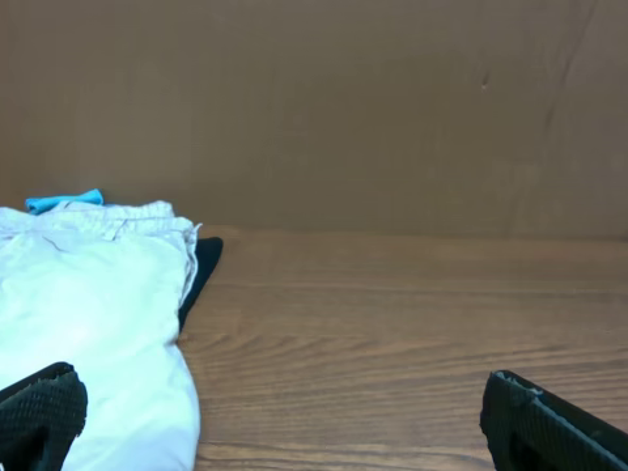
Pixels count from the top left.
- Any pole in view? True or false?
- false
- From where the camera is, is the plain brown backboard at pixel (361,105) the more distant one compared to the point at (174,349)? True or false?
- true
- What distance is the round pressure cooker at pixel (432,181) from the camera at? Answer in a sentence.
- I can't tell, because I don't see any round pressure cooker.
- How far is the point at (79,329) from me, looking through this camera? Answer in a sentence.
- I'd say 13.3 inches.
